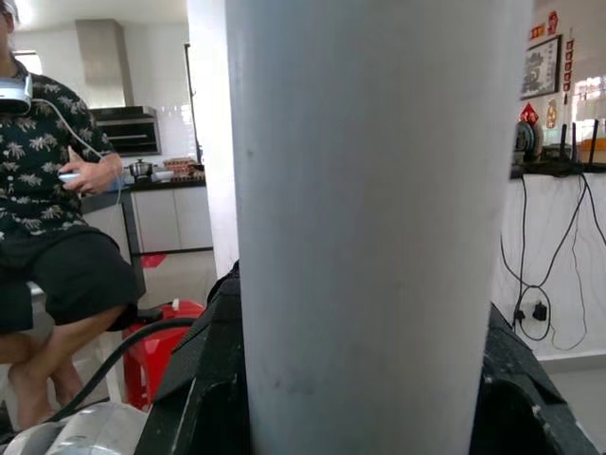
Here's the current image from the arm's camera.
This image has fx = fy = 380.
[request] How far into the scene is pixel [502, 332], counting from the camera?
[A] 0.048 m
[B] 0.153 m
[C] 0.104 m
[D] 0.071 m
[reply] D
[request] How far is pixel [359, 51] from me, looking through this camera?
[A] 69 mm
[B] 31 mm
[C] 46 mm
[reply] C
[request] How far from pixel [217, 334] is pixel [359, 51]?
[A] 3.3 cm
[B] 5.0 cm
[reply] B
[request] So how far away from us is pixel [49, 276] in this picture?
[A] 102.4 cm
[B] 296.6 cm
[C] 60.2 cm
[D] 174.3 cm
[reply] A
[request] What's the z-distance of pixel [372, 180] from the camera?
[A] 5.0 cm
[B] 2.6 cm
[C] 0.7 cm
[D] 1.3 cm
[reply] A
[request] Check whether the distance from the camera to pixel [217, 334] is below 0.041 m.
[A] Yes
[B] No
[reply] B
